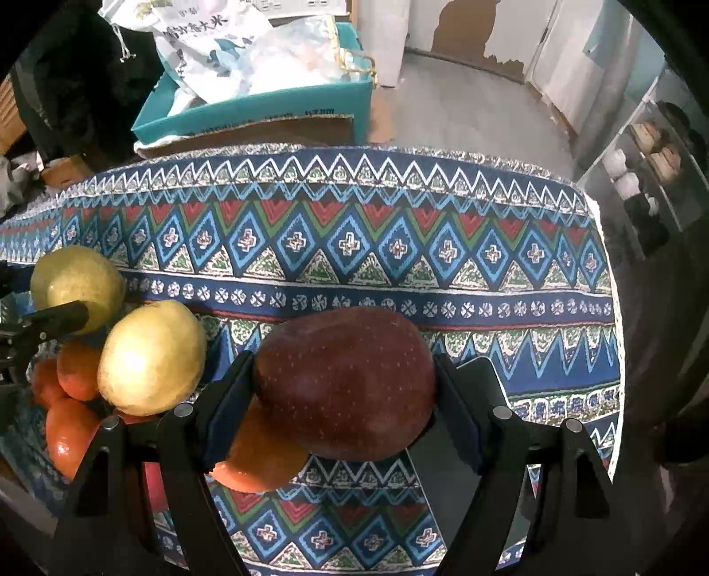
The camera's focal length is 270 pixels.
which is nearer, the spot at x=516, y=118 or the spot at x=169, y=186 spot at x=169, y=186
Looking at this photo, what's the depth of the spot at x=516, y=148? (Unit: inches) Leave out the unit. 29.7
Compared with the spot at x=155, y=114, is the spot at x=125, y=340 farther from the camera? no
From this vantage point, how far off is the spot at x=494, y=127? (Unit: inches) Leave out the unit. 30.9
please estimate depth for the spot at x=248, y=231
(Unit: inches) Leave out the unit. 7.4
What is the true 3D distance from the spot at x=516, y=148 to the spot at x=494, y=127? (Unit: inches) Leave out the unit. 4.6
